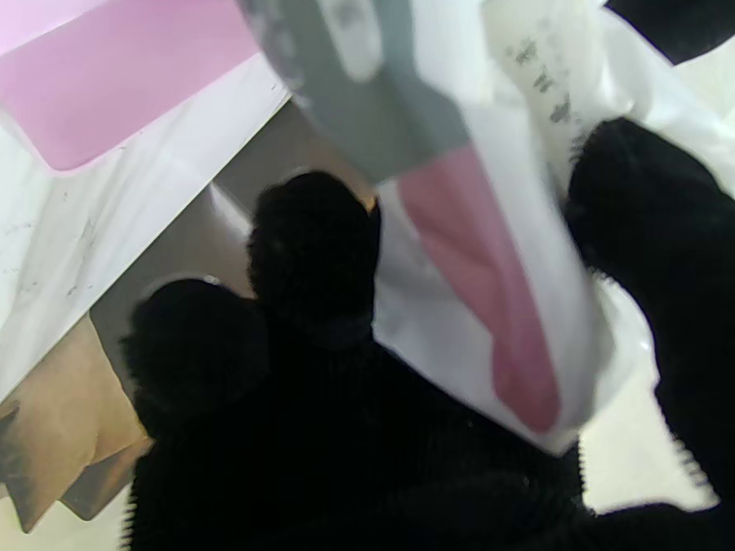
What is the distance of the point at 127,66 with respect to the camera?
22.5cm

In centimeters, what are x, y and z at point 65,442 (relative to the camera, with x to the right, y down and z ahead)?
(-34.1, 19.0, 53.6)

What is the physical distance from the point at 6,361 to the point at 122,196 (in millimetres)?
228

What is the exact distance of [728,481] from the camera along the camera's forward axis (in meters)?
0.063

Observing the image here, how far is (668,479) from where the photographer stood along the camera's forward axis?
1.767ft

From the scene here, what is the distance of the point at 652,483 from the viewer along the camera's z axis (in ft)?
1.770

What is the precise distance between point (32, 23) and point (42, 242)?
0.195 m

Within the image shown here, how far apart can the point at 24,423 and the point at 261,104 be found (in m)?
0.451

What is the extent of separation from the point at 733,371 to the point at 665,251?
22mm

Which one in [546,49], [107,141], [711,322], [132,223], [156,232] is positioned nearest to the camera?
[711,322]

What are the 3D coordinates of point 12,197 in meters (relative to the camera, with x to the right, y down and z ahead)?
(-0.215, -0.047, 0.289)

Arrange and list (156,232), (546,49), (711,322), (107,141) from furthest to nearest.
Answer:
(156,232) → (107,141) → (546,49) → (711,322)

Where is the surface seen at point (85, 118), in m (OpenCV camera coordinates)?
(-0.127, -0.071, 0.212)

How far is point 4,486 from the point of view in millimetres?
541

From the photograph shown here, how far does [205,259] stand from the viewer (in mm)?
520

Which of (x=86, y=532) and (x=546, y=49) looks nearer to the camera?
(x=546, y=49)

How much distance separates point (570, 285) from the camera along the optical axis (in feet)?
0.266

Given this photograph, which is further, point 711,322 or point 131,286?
point 131,286

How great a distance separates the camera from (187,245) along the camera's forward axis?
20.53 inches

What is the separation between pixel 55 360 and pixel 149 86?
443 millimetres

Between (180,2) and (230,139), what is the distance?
0.833 ft

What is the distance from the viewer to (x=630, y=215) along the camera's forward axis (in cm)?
7.7

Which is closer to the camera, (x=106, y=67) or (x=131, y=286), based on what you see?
(x=106, y=67)
